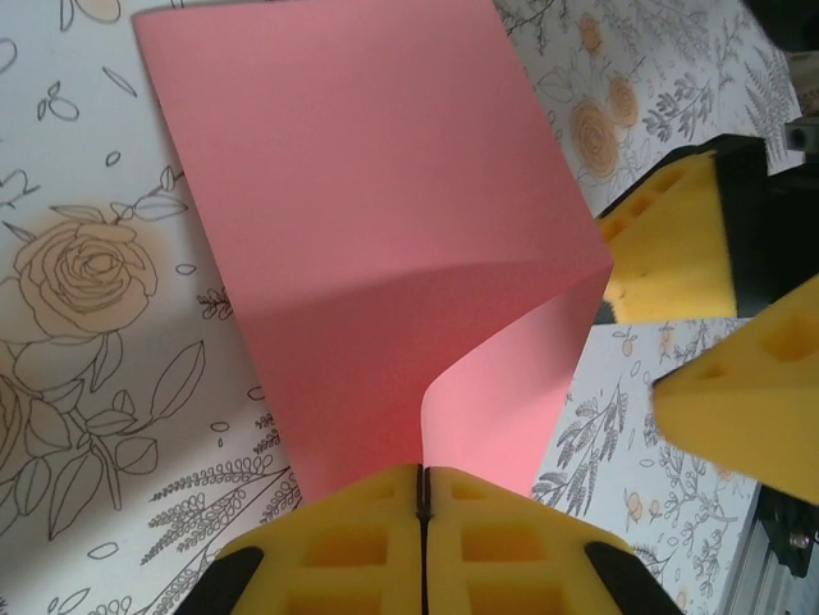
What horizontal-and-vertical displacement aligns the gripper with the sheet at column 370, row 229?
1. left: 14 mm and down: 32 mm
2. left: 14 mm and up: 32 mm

2.

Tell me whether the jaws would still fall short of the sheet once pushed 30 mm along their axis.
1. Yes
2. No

1.

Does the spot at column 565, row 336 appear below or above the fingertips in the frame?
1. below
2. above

2.

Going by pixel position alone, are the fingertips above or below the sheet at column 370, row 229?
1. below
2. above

1.

